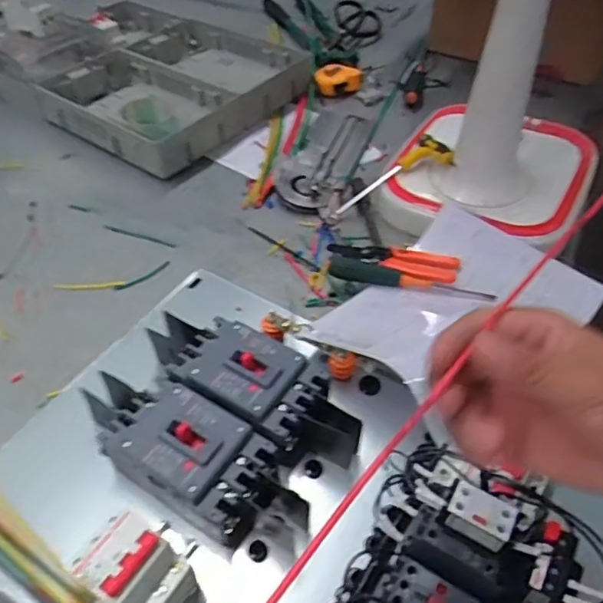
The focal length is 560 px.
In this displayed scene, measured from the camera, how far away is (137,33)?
112.8cm

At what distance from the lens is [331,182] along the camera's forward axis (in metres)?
0.808

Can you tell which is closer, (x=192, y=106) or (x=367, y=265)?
(x=367, y=265)

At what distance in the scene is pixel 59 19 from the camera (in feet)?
3.149

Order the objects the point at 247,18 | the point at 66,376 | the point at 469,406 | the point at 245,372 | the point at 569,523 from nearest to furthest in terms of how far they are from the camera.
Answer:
the point at 469,406, the point at 569,523, the point at 245,372, the point at 66,376, the point at 247,18

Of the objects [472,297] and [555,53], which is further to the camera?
[555,53]

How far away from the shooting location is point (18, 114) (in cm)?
94.4

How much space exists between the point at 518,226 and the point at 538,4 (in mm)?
236

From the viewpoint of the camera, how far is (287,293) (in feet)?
2.152

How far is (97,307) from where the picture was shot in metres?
0.650

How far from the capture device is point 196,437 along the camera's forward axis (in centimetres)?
44.8

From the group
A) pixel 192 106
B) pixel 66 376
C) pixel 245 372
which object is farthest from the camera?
pixel 192 106

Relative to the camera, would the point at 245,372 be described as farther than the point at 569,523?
Yes

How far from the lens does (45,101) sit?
0.895 metres

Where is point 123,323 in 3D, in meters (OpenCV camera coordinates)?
(-0.200, 0.025, 0.632)

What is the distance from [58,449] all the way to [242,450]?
0.594 feet

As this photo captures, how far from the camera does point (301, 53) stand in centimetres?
96.6

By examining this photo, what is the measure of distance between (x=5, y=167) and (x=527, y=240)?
2.450 feet

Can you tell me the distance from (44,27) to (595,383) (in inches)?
39.18

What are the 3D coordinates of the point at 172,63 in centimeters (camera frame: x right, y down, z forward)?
(-23.4, -43.1, 101.3)

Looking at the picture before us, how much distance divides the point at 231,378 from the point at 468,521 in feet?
0.733

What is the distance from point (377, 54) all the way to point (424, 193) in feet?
1.524

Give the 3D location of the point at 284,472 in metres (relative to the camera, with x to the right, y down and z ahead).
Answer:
(-0.015, 0.153, 0.501)
